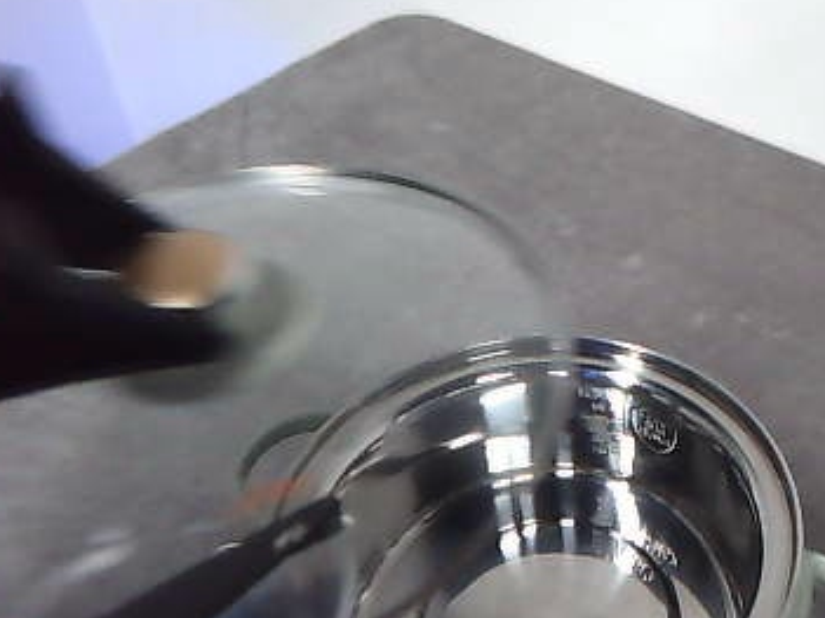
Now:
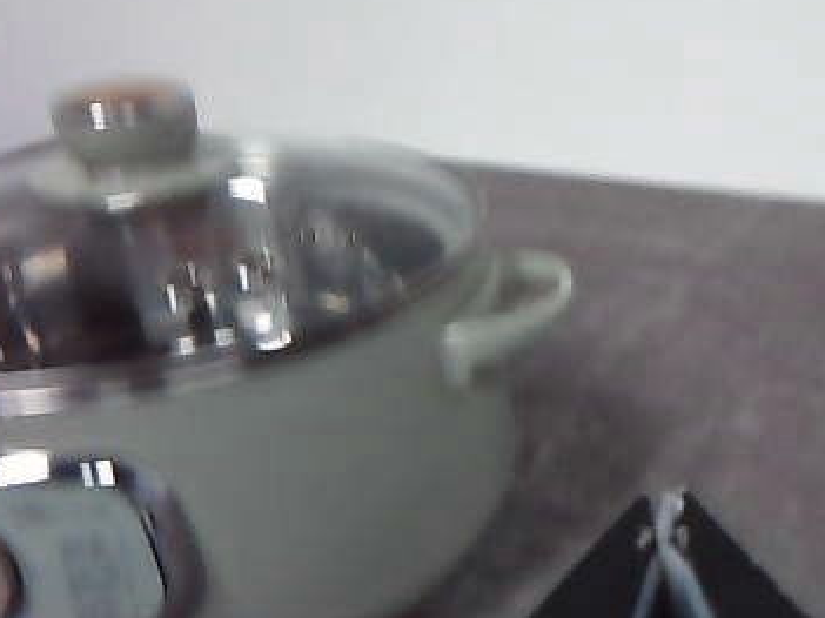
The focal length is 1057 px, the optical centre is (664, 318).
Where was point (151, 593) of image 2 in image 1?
out of view
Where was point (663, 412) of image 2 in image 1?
out of view
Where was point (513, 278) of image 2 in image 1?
[823, 578]
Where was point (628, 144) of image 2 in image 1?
out of view
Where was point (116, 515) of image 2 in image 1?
out of view
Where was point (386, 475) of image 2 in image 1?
out of view
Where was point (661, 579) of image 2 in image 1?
on the gripper
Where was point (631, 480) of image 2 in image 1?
out of view
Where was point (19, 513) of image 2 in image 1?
out of view
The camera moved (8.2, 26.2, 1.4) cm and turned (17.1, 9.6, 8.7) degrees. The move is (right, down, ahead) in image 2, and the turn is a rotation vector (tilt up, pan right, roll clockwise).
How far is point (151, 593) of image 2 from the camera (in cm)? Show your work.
Match in image 1: out of view, so can't triangulate
Depth ≈ 31.0 cm
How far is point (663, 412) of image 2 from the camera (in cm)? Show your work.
Match in image 1: out of view, so can't triangulate
Depth ≈ 54.6 cm
